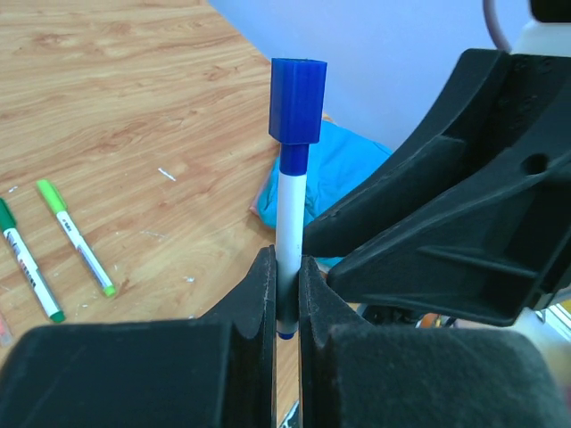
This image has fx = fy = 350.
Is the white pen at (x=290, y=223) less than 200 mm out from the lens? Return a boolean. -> true
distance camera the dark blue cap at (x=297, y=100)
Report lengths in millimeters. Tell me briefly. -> Approximately 95 mm.
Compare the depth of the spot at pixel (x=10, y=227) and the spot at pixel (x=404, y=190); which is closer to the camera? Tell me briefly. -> Looks like the spot at pixel (x=404, y=190).
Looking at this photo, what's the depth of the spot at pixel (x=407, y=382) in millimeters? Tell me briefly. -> Somewhere near 31 mm.
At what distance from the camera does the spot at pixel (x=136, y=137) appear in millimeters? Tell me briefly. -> Maybe 450 mm.
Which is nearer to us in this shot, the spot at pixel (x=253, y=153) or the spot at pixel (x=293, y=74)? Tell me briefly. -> Looks like the spot at pixel (x=293, y=74).
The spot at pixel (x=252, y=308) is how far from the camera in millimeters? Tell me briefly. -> Roughly 86 mm.
